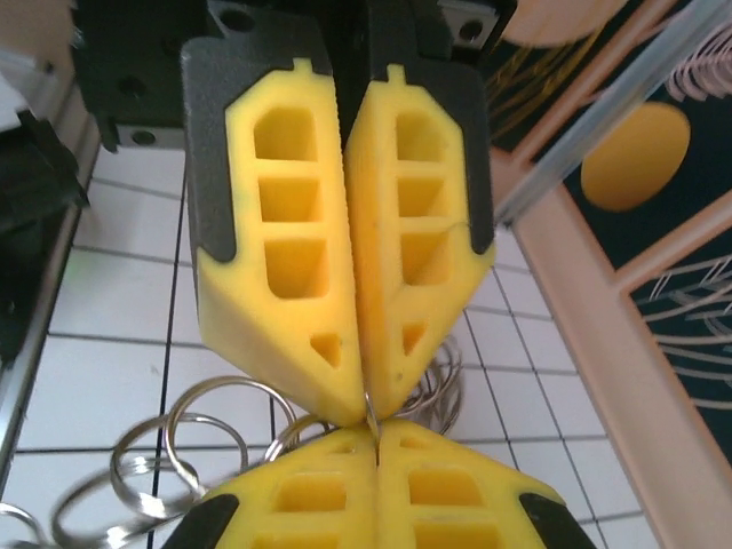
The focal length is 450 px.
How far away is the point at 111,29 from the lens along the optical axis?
8.7cm

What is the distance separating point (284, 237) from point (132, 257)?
0.458 m

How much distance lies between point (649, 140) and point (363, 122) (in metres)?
0.794

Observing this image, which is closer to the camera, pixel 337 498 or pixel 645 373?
pixel 337 498

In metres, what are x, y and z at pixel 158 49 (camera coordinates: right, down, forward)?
(-0.043, -0.048, 0.093)

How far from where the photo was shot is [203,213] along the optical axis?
2.79 inches

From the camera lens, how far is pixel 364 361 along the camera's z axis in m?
0.084

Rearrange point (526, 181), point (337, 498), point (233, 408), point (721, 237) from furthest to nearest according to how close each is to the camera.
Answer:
point (526, 181) → point (721, 237) → point (233, 408) → point (337, 498)

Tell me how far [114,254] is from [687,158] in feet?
2.528

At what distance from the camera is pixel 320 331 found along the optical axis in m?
0.076

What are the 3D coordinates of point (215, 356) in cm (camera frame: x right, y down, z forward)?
(-14.9, 7.6, 44.8)

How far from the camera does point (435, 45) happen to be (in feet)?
0.300

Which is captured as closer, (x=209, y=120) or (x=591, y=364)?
(x=209, y=120)

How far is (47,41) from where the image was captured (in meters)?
0.560

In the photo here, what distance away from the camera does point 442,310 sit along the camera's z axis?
8.4 centimetres

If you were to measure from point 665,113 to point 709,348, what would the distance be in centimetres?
36.2

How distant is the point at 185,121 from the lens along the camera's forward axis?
73 mm

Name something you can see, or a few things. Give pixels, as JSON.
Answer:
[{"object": "keyring", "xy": [444, 383]}]
